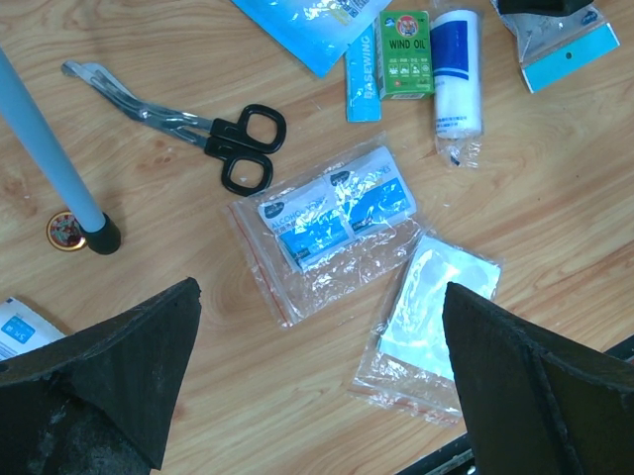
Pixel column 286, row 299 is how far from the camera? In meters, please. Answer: Estimated at 0.291 m.
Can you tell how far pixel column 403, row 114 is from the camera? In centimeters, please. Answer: Roughly 30.9 cm.
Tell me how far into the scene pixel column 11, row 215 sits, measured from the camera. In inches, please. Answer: 10.5 in or so.
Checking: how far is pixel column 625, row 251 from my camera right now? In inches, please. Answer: I'd estimate 13.3 in.
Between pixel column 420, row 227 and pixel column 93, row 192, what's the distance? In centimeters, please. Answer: Approximately 22.1 cm.
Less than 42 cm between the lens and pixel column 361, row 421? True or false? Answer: True
